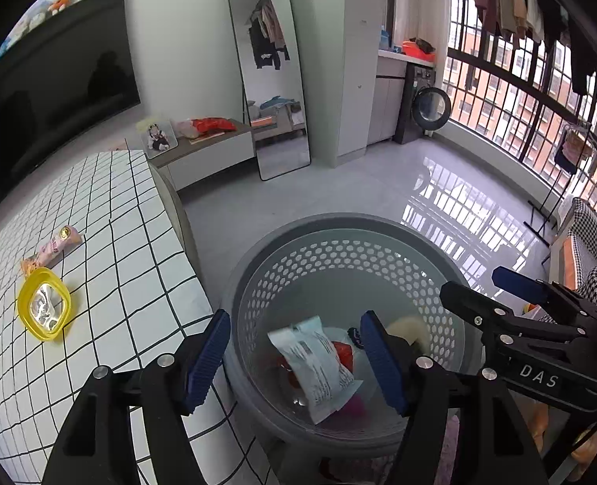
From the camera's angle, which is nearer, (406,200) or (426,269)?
(426,269)

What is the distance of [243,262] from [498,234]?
1819 mm

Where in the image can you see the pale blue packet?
[319, 372]

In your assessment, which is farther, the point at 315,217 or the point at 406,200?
the point at 406,200

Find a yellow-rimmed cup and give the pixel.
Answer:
[44, 303]

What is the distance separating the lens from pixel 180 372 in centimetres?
6.6

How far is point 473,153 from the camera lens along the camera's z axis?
6.573ft

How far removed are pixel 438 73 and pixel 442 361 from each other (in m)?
2.686

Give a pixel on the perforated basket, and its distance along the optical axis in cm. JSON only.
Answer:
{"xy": [334, 260], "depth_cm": 32.9}

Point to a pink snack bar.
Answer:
(54,248)

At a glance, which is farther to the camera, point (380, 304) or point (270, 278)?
point (380, 304)

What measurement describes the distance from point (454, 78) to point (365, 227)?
2.878 metres

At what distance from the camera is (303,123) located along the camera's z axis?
4.990 ft

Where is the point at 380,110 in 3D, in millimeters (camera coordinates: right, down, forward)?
(664, -1080, 1661)

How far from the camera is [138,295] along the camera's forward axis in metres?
0.177

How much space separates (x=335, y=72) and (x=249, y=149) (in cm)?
72.0

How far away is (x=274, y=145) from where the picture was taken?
1.482m

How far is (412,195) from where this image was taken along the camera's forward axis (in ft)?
4.919

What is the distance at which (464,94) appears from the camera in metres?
1.818

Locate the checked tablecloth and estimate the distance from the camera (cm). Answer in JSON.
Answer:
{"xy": [111, 233], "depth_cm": 23.3}

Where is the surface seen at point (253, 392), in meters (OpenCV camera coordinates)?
(-0.033, 0.110, 0.149)

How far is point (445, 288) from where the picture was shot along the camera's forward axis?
5.01 inches
